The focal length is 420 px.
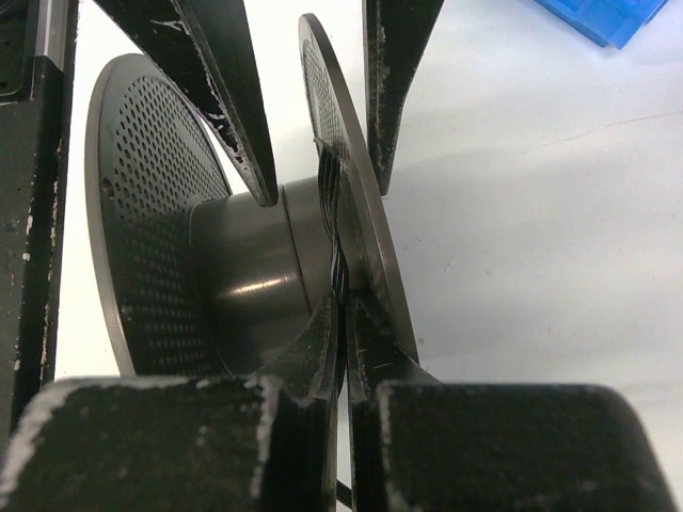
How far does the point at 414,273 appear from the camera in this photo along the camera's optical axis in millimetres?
292

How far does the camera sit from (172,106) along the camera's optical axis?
16.1cm

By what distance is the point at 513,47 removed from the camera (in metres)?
0.341

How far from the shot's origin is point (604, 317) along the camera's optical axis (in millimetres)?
283

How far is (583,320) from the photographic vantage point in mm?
283

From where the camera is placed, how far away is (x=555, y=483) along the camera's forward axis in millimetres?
30

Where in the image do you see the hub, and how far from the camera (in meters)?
(251,272), 0.168 meters

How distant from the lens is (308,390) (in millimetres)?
71

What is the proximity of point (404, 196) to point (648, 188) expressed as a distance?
18.2 centimetres

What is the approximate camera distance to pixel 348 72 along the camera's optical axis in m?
0.337

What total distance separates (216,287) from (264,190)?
0.055 metres

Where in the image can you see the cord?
(339, 251)

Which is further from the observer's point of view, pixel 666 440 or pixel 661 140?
pixel 661 140

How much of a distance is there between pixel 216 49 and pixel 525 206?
0.870 ft

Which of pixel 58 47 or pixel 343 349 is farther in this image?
pixel 58 47

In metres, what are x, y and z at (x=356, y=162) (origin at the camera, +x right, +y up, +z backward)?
(0.003, 0.025, -0.106)

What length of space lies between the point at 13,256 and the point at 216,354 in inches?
9.14

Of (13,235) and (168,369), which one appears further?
(13,235)

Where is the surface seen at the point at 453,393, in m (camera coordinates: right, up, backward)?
(0.009, -0.011, -0.034)
